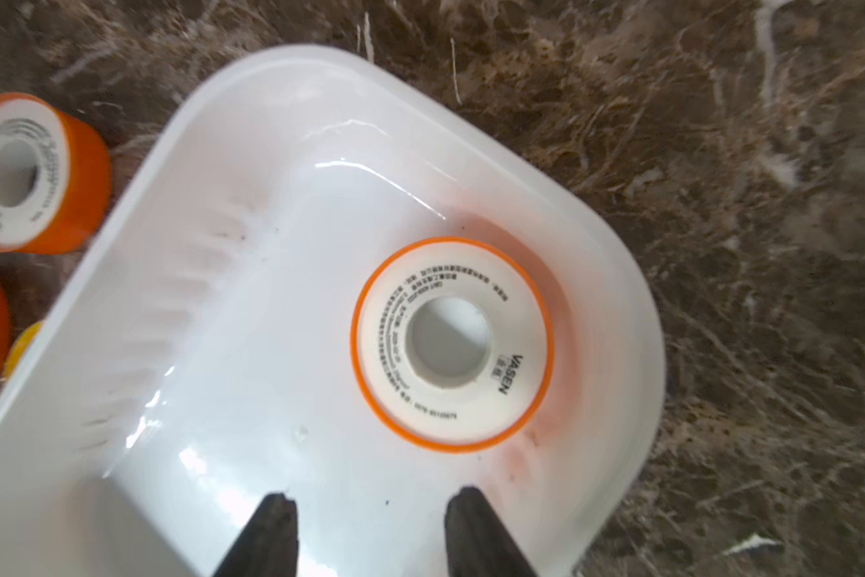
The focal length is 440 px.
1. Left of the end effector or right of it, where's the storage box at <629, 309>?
Right
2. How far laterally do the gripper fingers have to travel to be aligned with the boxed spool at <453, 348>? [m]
Right 0.030 meters
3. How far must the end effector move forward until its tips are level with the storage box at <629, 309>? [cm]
3.5 centimeters
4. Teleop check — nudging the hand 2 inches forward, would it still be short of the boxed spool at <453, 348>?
Yes
